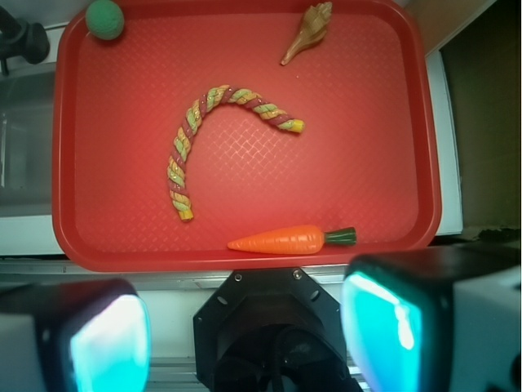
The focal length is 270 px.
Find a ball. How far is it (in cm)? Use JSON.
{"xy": [104, 18], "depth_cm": 27.5}
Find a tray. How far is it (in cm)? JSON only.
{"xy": [408, 122], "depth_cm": 29.5}
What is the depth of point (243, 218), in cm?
28.7
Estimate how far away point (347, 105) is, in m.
0.29
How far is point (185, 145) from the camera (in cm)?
27.9
